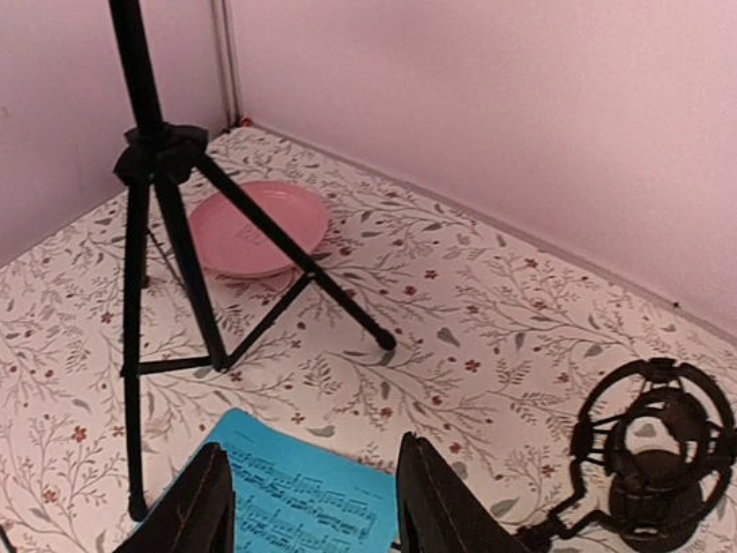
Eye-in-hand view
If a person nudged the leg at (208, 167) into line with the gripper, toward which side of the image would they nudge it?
Right.
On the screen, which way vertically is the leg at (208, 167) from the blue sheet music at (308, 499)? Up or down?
Up.
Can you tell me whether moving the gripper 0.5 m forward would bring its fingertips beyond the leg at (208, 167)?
Yep.
